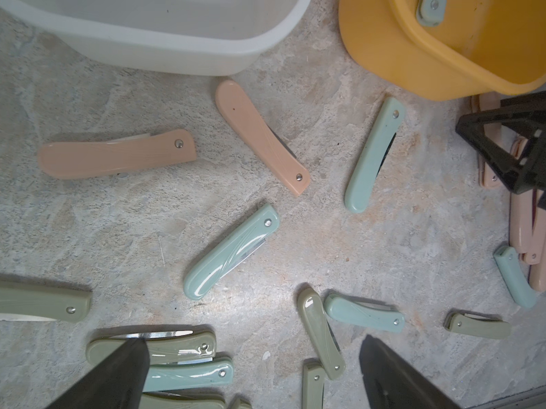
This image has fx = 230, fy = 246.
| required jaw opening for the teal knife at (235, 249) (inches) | 1 |
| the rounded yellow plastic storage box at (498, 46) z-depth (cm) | 20 |
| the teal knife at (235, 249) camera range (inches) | 7 |
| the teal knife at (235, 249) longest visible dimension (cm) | 9 |
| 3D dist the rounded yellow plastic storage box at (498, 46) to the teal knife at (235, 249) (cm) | 28 |
